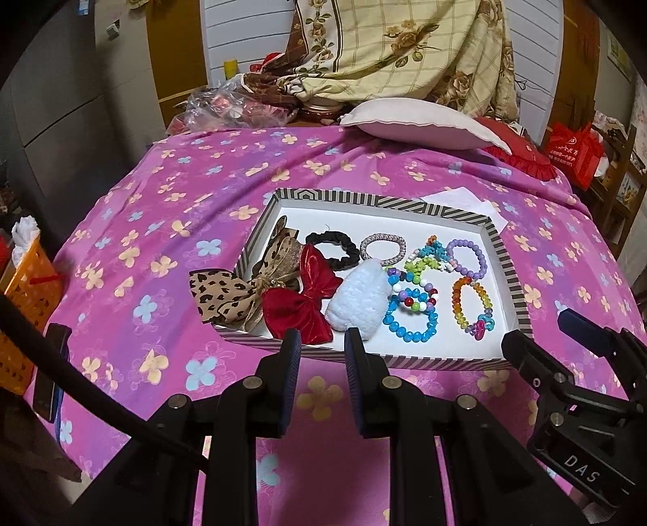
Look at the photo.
[request] Looking at this photo, would you say the striped-rim tray near (498, 239) is nearer to the camera than the white pillow near (421, 121)? Reply YES or NO.
[reply] YES.
[request] Estimate the camera's range to the leopard bow near (227, 297).
[reply] 21.2 cm.
[request] Which is nearer to us in this shot, the pink flowered sheet near (170, 227) or the white fluffy scrunchie near (358, 302)?
[reply] The white fluffy scrunchie.
[request] i need the depth for the red bow near (307, 300)
[reply] 24.6 cm.
[request] Please verify whether the lens is less than 15 cm from the black scrunchie near (334, 251). Reply YES or NO.
[reply] NO.
[request] From the camera, how far is the surface at (118, 229)?
[reply] 37.0 cm.
[request] Need the farther of the surface at (526, 293) and the surface at (250, 321) from the camera.
[reply] The surface at (526, 293).
[request] How far does the surface at (470, 210) lie from the point of view of this shot?
[reply] 38.0 cm.
